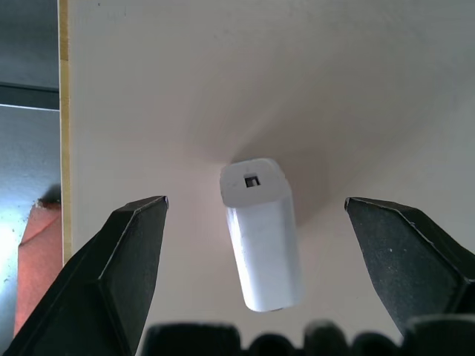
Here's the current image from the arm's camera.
[request] Tell me the width of the white charger @ (x=261, y=233) in the real world. Give it in inches.
[reply] Approx. 0.9 in
[request] the depth at the white charger @ (x=261, y=233), in inches?
[reply] Approx. 4.0 in
[request] Need the white charger @ (x=261, y=233)'s length. Give it in inches.
[reply] Approx. 2.4 in
